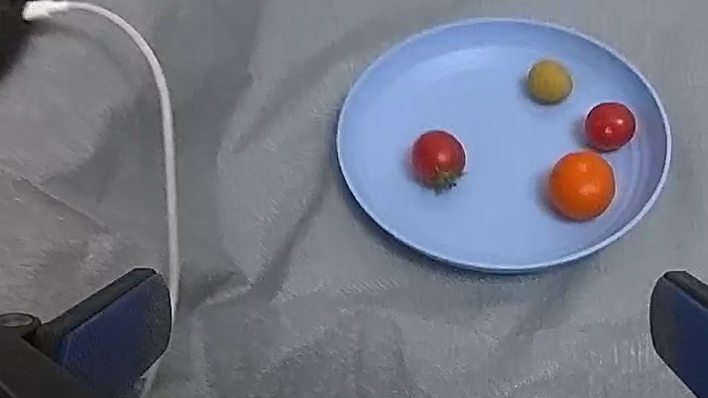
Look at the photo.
Prompt: Which way, right or left in the camera view, would the red tomato located at [438, 154] need to slide to close the horizontal gap with the yellow-green fruit located at [548, 83]?
Response: right

Prompt: Would the left-right distance between the red tomato located at [438, 154] and the yellow-green fruit located at [548, 83] start shrinking if the red tomato located at [438, 154] rolled toward the left of the picture?
Response: no

Prompt: If the screen darkens row by row starting at the top, which of the red tomato located at [438, 154] or the yellow-green fruit located at [548, 83] goes dark first?
Response: the yellow-green fruit

